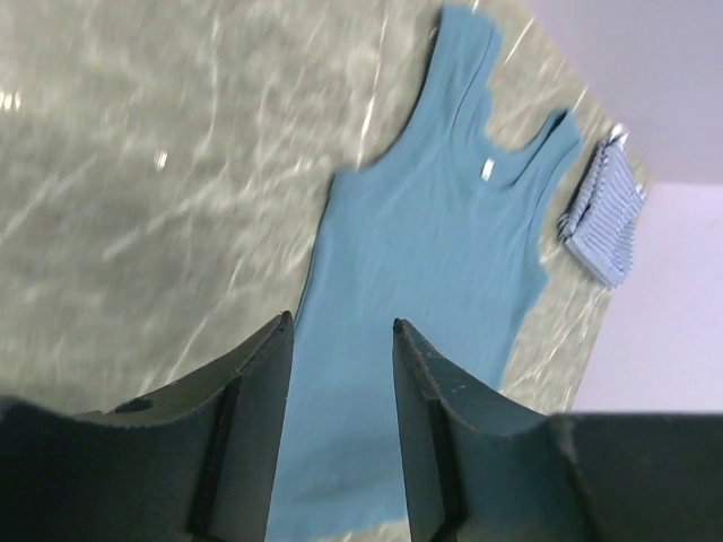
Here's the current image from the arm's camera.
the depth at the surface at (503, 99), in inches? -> 18.0in
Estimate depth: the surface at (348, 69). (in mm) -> 331mm
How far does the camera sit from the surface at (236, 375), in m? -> 0.092m
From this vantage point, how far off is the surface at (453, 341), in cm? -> 50.4cm
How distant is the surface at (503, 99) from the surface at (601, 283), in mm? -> 379mm
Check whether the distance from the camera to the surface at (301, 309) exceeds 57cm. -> no
